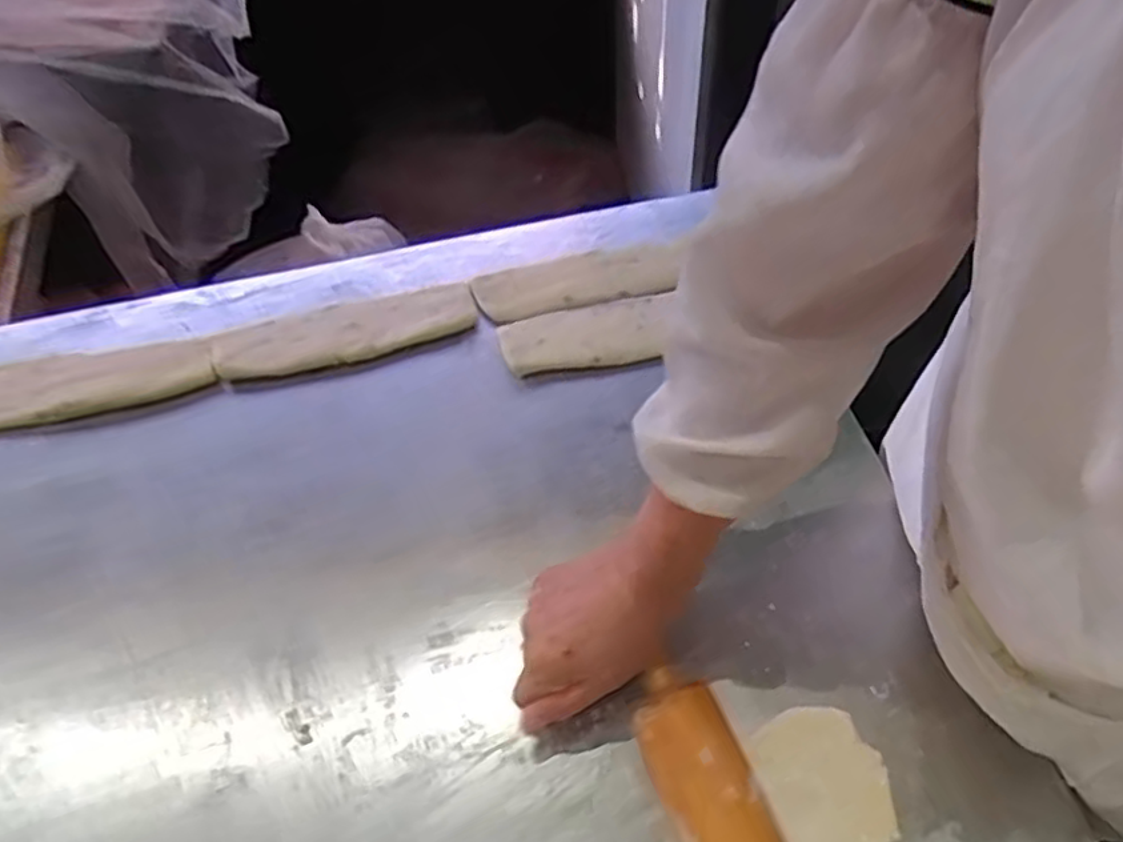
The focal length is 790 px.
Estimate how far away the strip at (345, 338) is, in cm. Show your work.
Edges: (212, 360), (478, 311)
True size ≈ 22.5 cm
Apparent size = √((478 − 212)² + (360 − 311)²) = 270 px
Depth = focal length × true size / apparent size = 790 × 22.5 / 270 = 65.8 cm
